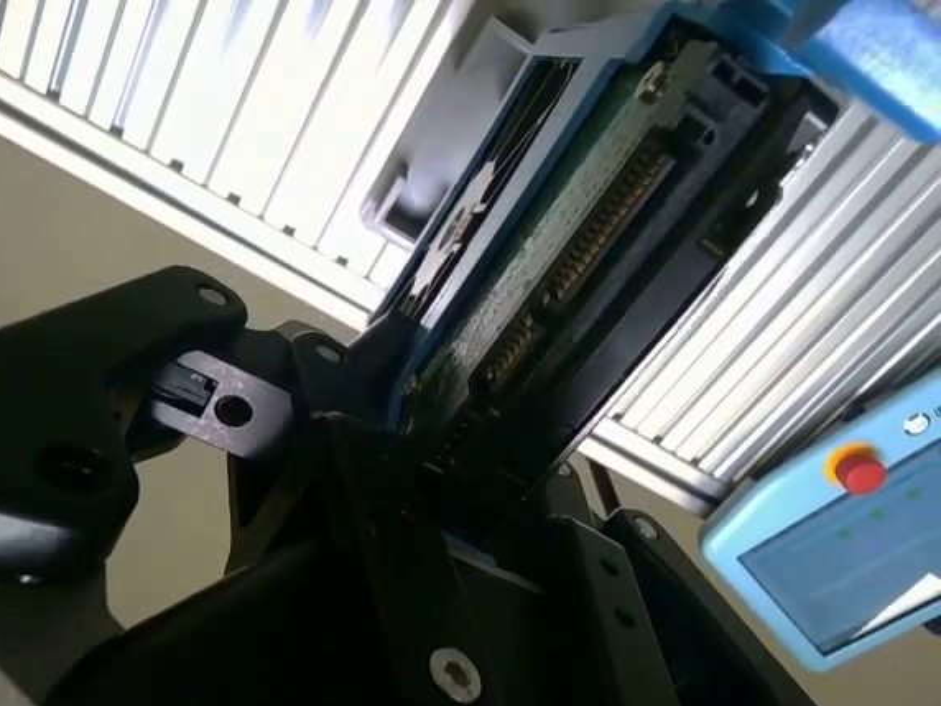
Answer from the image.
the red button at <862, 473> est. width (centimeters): 3.0
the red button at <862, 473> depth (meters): 0.450
